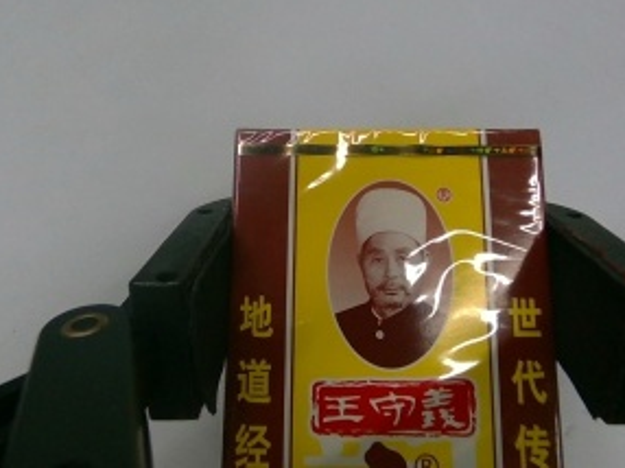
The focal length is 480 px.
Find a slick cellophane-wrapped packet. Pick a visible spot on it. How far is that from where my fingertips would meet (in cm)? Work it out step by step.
Where the fingertips would meet: pixel (377, 237), depth ≈ 11.4 cm
Slick cellophane-wrapped packet: pixel (392, 359), depth ≈ 8.1 cm
Ahead = object depth − fingertip depth = 8.1 − 11.4 = -3.3 cm
Right of the fingertips ≈ 0.0 cm
Down from the fingertips ≈ 1.9 cm
Straight-line distance = √(ahead² + right² + down²) = √((-3.3)² + 0.0² + 1.9²) = 3.8 cm
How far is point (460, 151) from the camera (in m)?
0.090
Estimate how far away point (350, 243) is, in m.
0.086
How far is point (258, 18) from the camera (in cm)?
17.4
